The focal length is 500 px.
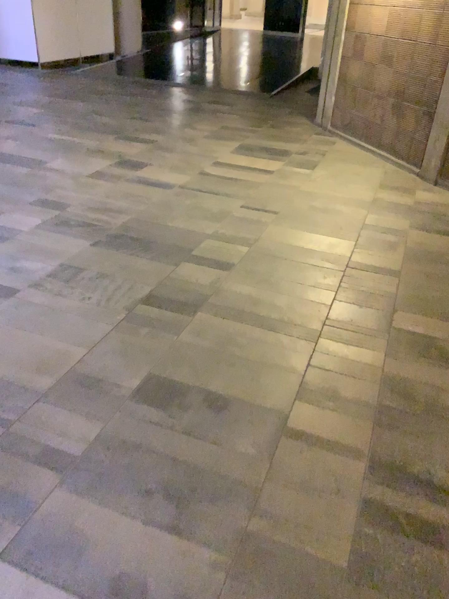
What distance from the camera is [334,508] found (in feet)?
5.11

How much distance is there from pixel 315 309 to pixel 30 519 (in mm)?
1619

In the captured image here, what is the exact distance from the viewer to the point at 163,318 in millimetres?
2412

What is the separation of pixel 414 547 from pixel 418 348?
1024 mm

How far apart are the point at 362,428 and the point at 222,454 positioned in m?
0.55

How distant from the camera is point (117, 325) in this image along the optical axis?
92.3 inches

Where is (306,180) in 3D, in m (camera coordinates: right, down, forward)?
(0.73, -0.99, 4.36)

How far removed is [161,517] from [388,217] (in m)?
2.90

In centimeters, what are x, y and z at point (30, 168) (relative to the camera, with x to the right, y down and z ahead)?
(-164, -106, 422)

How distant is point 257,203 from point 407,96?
2004 mm

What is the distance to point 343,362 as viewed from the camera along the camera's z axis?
220cm

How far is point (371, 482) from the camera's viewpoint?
1.65m

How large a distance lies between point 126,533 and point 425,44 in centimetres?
447

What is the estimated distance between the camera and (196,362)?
84.3 inches

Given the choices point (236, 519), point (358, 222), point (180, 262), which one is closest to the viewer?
point (236, 519)

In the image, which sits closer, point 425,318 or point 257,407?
point 257,407

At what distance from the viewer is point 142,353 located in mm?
2174

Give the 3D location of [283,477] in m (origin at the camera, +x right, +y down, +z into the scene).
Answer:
(0.20, 0.61, 1.65)

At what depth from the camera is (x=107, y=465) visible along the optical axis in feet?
5.41

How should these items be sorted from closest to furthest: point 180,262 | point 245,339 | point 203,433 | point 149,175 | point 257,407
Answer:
point 203,433
point 257,407
point 245,339
point 180,262
point 149,175

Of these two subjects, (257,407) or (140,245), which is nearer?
(257,407)

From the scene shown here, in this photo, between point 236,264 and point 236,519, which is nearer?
point 236,519

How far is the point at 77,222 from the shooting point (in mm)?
3336
